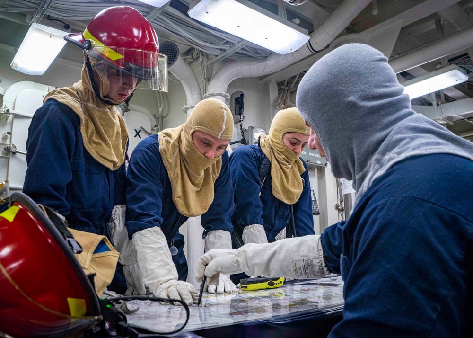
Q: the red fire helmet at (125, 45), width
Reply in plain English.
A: Around 0.7 feet, I'd say.
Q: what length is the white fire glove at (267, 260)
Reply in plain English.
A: Roughly 1.2 feet.
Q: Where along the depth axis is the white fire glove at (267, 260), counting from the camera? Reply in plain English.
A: That's 5.2 feet.
